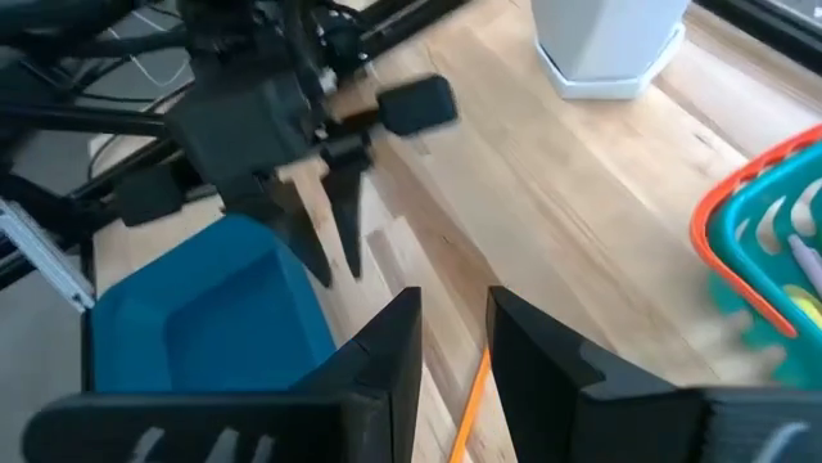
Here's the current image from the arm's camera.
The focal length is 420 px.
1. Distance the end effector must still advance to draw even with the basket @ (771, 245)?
That'd be 7.2 inches.
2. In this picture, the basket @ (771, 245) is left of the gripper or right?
Right, as far as I can tell.
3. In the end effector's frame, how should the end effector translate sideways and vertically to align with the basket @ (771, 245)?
It's 9.7 inches right and 2.3 inches down.
